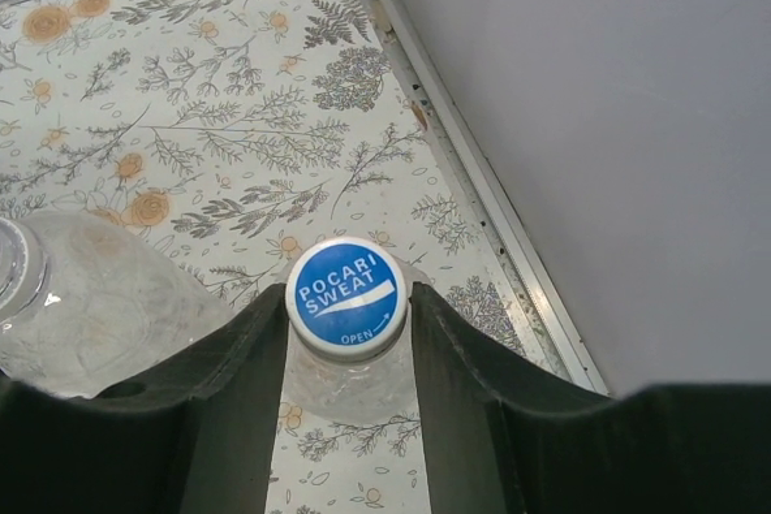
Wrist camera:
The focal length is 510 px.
Imagine looking back at the camera from the far side of the scene. Would the white bottle cap at (347, 284) be on your left or right compared to the small bottle at (65, 297)?

left

Would the NumPy slice img[:, img.shape[1] // 2:] include the small bottle at (65, 297)?

no

